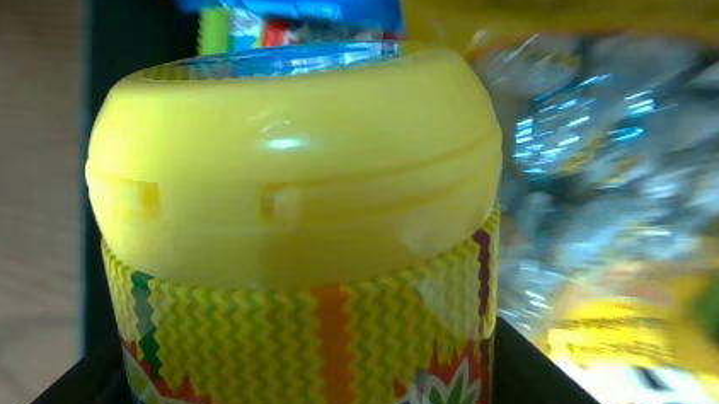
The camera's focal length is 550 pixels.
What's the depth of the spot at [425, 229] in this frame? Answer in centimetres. 6.4 cm
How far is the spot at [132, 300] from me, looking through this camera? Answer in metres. 0.064 m
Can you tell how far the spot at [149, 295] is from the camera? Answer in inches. 2.5 in
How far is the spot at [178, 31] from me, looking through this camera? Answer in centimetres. 17.5 cm
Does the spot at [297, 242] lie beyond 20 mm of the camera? yes
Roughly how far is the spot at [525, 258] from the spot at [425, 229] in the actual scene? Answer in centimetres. 9.2 cm
